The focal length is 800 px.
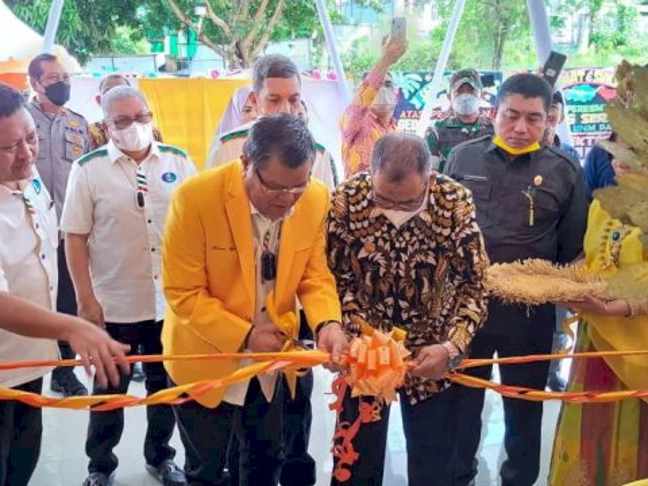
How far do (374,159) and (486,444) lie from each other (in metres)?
2.02

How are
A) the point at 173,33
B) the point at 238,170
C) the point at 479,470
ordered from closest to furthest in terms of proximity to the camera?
the point at 238,170 < the point at 479,470 < the point at 173,33

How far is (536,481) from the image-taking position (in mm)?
3454

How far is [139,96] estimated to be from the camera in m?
3.41

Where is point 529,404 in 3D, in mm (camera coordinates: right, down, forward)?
(809, 634, 3166)

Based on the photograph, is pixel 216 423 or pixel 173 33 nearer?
pixel 216 423

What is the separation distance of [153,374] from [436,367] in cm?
139

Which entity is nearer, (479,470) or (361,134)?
(479,470)

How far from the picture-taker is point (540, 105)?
3.11m

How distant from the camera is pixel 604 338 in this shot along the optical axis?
277 cm

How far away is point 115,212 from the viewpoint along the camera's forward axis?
10.5ft

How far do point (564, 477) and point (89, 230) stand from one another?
2064 mm

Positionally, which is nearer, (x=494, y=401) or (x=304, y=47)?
(x=494, y=401)

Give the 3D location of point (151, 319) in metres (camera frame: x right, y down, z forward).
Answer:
(-0.72, 0.32, 3.33)

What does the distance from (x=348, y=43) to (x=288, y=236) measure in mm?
10352

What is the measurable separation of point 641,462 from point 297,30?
44.6ft

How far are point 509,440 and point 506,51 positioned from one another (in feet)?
41.8

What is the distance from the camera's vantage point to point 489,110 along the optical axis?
248 inches

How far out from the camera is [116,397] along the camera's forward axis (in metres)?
2.16

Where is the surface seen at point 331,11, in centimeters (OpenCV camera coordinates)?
(13, -418, 1444)

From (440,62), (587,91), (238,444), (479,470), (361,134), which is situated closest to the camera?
(238,444)

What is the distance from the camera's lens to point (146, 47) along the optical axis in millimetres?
16702

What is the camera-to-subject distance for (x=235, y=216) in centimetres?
233
